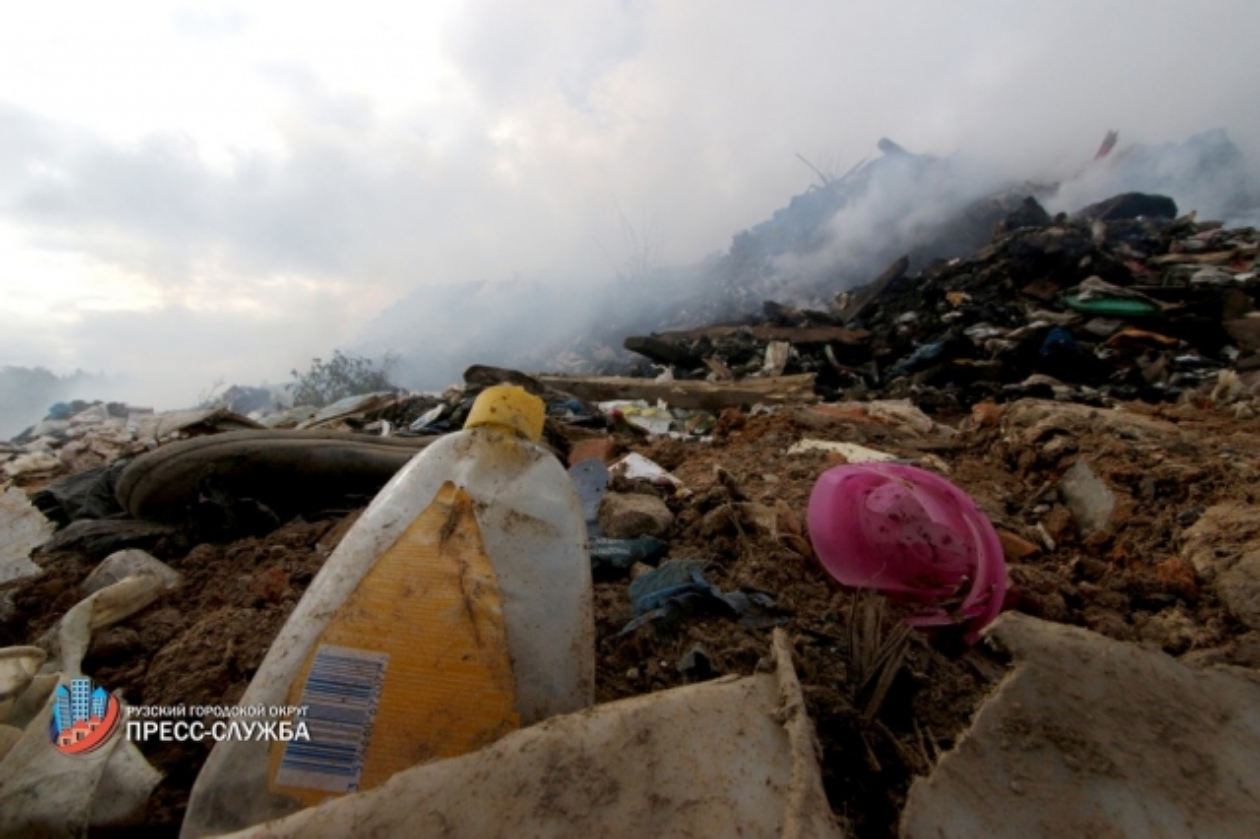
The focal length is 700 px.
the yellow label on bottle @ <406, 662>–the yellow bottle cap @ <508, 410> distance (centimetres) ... 13.2
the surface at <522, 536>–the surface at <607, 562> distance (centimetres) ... 13.9
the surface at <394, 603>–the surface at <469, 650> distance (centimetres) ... 3.5
